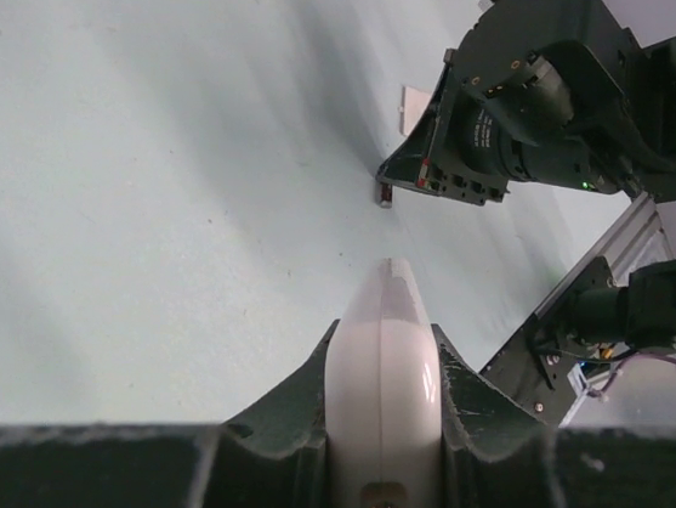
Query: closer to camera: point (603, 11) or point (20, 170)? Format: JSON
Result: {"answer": "point (603, 11)"}
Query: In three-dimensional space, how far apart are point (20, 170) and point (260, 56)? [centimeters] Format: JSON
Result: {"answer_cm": 18.2}
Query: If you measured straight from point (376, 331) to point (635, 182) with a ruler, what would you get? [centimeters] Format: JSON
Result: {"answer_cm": 26.4}
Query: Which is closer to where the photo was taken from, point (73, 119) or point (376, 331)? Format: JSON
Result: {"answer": "point (376, 331)"}
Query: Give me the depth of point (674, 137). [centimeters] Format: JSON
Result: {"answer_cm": 23.4}
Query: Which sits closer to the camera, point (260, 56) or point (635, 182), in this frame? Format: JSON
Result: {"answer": "point (635, 182)"}
